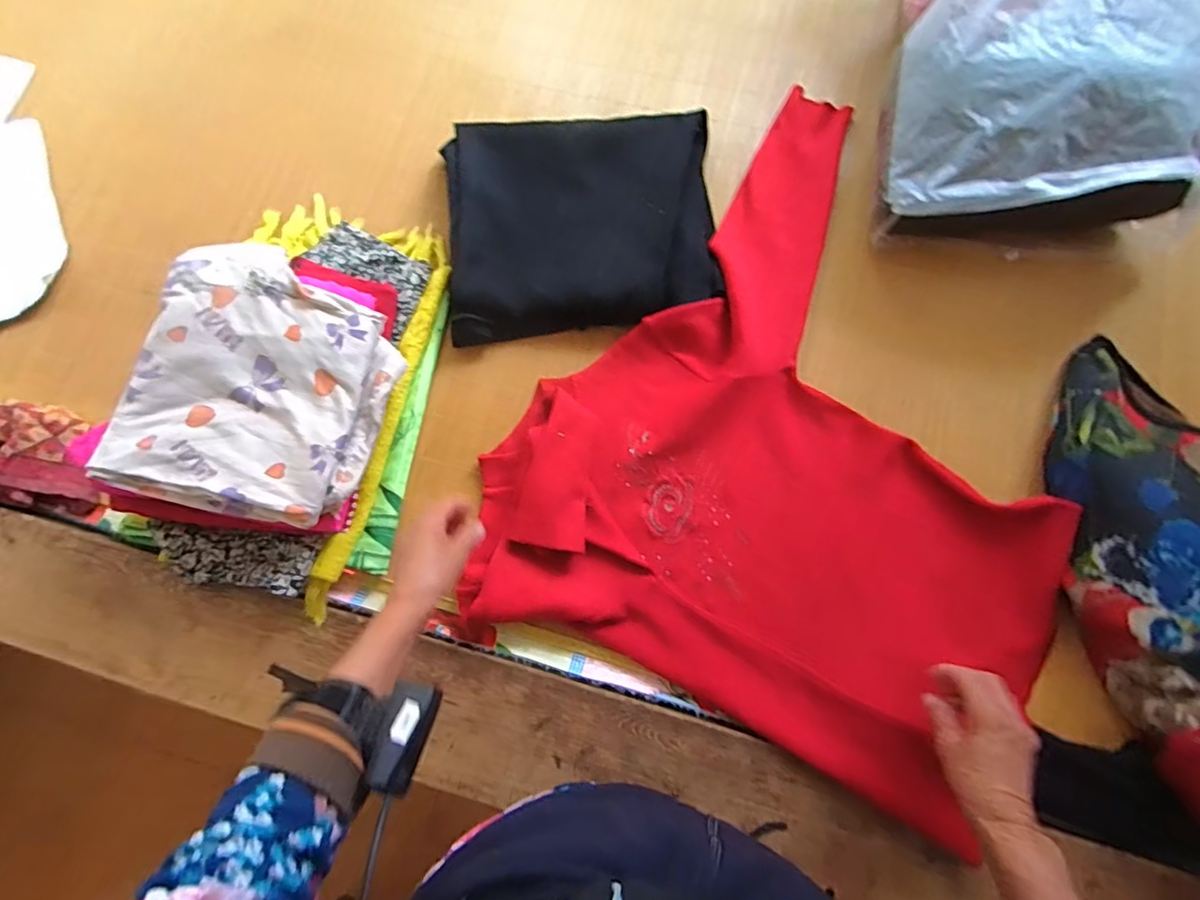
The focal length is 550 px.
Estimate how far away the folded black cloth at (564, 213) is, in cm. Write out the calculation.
Edges: (448, 228), (713, 228)
True span ≈ 33.0 cm
Apparent span = 713 - 448 = 265 px
Depth = focal length × true span / apparent span = 550 × 33.0 / 265 = 68.5 cm
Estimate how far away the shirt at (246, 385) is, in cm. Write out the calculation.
Edges: (284, 249), (176, 503)
True span ≈ 28.1 cm
Apparent span = √((284 - 176)² + (503 - 249)²) = 276 px
Depth = focal length × true span / apparent span = 550 × 28.1 / 276 = 56.0 cm
